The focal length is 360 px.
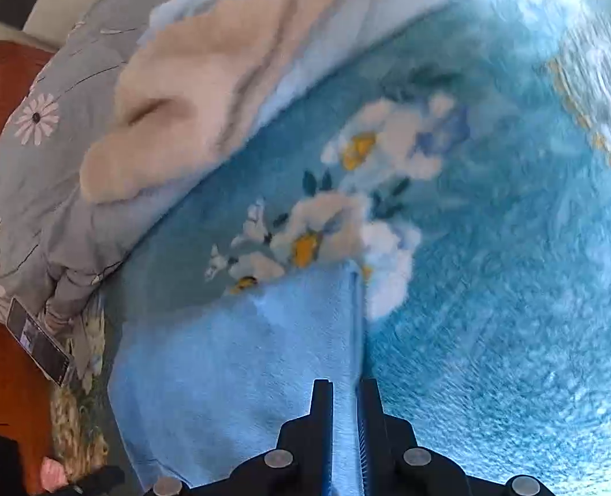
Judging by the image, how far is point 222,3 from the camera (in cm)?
27.9

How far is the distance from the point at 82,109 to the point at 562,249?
0.871m

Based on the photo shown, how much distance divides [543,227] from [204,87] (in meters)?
0.245

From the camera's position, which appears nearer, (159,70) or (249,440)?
(249,440)

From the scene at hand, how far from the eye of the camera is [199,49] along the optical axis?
263mm

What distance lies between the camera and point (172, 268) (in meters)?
0.355

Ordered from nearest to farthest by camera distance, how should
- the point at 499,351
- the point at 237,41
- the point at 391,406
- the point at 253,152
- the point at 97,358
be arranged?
the point at 499,351 < the point at 391,406 < the point at 237,41 < the point at 253,152 < the point at 97,358

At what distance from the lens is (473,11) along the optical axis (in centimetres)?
20.0

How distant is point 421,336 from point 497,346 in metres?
0.041

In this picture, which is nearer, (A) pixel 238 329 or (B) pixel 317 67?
(A) pixel 238 329

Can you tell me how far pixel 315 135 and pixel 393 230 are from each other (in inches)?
4.33

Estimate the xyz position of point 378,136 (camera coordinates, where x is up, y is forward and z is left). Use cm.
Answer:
(7.5, 22.5, -4.7)

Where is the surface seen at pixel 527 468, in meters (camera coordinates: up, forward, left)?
(-0.097, 0.113, -0.099)

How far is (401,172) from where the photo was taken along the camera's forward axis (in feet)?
0.678

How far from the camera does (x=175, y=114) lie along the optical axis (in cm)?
27.8

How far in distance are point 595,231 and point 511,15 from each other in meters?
0.169

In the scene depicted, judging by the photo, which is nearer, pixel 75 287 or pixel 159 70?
pixel 159 70

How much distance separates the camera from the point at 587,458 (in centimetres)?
9.7

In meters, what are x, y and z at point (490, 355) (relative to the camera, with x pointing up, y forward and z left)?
(-0.049, 0.144, -0.086)

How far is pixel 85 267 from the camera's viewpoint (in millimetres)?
439

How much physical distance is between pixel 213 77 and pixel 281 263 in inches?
6.01

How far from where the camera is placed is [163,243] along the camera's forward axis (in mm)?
381

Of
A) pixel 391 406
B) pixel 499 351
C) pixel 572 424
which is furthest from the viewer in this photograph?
pixel 391 406
